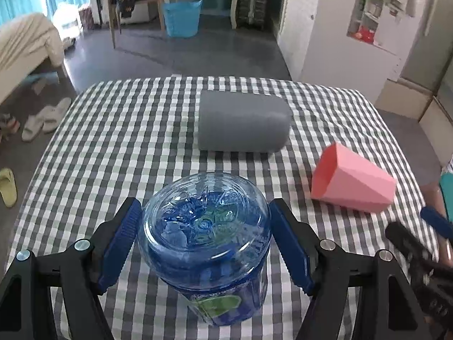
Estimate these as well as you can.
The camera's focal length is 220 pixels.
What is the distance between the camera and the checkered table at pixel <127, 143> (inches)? Its depth is about 11.0 inches.
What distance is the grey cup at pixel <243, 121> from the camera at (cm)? About 22.5 centimetres from the camera.
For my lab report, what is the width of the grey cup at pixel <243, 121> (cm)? roughly 6.6 centimetres
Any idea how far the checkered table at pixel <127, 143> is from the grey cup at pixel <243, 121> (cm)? It's about 15.3 centimetres.
